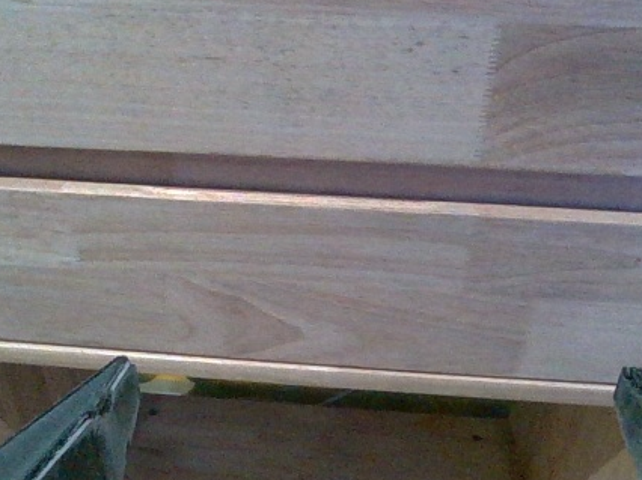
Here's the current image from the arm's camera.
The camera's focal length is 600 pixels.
(1) For alignment with the drawer fronts, is a left correction of the hand required?
Solution: Yes.
(2) Is the drawer fronts beyond where the jaws end up after a 20 cm advance along their pointing direction?
Solution: Yes.
